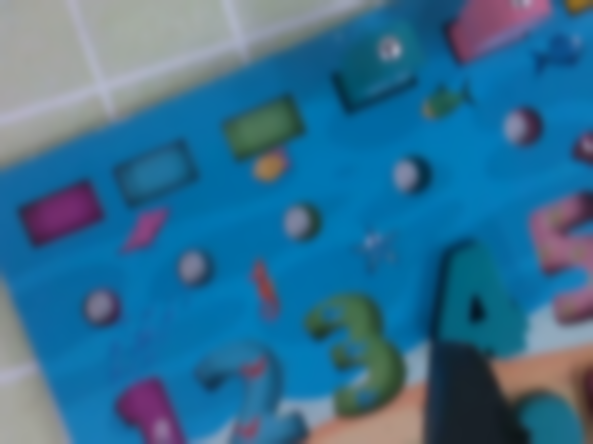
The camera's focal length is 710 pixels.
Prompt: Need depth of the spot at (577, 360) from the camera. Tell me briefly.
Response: Around 23.1 cm.

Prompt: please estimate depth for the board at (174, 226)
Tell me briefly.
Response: Approximately 23.5 cm.

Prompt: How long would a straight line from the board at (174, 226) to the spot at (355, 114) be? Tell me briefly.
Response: 7.0 cm or so.

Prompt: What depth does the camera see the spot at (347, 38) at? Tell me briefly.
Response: About 23.3 cm.

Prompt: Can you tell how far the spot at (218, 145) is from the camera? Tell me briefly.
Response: 23.4 cm or so.

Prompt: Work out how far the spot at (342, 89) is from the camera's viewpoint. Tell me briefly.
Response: About 23.3 cm.

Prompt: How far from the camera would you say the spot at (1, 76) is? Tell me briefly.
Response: Close to 24.2 cm.

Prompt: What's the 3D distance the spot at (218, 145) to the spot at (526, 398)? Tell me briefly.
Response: They're about 12.9 cm apart.

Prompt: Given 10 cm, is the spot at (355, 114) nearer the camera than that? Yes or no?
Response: No.

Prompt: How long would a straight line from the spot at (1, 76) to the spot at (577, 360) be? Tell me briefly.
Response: I get 21.1 cm.

